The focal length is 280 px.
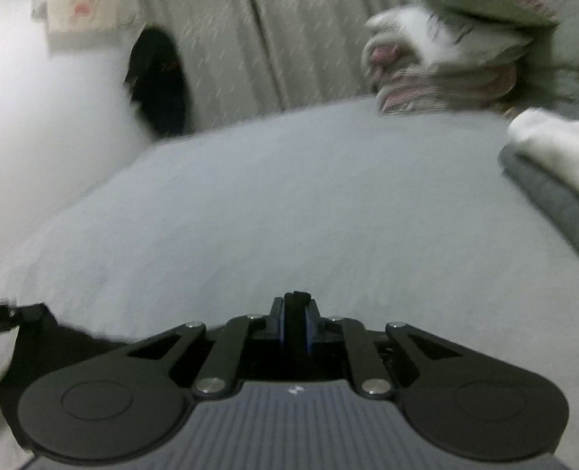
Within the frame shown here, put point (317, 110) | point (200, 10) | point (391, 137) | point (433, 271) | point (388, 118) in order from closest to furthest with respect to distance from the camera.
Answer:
1. point (433, 271)
2. point (391, 137)
3. point (388, 118)
4. point (317, 110)
5. point (200, 10)

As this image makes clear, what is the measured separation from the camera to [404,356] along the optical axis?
6.7 centimetres

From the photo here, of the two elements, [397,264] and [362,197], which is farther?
[362,197]

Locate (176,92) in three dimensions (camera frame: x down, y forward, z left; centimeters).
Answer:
(-124.0, 209.6, 99.0)

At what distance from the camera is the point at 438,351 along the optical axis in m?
0.068

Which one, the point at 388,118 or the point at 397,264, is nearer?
the point at 397,264

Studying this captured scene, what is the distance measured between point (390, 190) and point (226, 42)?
235.6 cm

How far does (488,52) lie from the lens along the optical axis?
46.1cm

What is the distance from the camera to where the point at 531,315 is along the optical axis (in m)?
0.124

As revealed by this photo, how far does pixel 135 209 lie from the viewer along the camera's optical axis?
56.5 centimetres

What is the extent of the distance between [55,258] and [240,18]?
228.5 cm

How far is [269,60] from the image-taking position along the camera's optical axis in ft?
6.534

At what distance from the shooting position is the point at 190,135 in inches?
94.47

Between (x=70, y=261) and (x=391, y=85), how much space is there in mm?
933

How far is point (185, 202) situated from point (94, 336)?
0.318 metres

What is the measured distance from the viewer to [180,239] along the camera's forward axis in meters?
0.359

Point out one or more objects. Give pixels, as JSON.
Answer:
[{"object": "black garment", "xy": [297, 297]}]

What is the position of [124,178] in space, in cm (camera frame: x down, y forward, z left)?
(-24.3, 104.8, 71.0)
